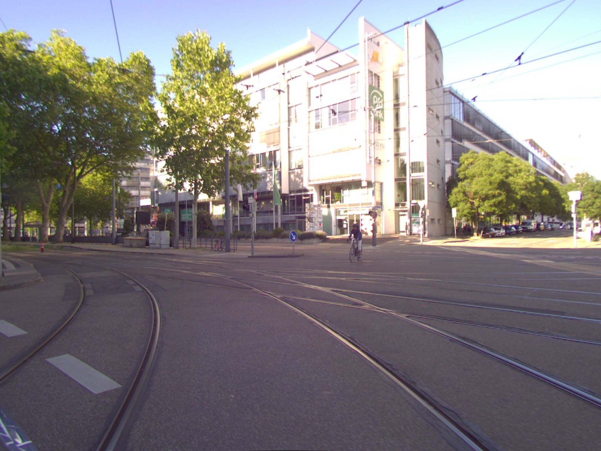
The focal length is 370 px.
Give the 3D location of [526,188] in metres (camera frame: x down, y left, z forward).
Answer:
(-5.16, -32.03, 53.97)

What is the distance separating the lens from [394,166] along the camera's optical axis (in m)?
49.2

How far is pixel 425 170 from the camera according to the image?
44090mm

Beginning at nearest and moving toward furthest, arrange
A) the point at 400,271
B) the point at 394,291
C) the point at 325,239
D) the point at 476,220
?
the point at 394,291 < the point at 400,271 < the point at 325,239 < the point at 476,220

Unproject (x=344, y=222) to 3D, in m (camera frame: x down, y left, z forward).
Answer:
(-0.39, -5.94, 51.30)

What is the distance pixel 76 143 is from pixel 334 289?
34.6 meters

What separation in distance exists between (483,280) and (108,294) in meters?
11.4

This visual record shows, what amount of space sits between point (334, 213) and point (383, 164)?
8.69m

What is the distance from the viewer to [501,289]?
398 inches

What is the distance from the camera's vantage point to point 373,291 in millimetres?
10103

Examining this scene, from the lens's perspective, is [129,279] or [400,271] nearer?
[129,279]

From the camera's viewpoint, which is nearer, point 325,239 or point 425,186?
point 325,239

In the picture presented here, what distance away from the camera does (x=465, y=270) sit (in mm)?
15726

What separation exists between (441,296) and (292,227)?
45.5 metres

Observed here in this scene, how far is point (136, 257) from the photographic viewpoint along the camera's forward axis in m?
27.1

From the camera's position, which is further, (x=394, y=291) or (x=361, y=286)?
(x=361, y=286)

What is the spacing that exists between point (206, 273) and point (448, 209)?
1577 inches

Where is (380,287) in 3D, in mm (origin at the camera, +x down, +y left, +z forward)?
(1779, -2366, 11137)

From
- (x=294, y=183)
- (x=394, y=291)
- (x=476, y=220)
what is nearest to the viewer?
(x=394, y=291)

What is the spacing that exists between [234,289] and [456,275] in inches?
317

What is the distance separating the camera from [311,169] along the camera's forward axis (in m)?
49.5

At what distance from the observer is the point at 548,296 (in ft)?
29.9

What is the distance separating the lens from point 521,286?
10571mm
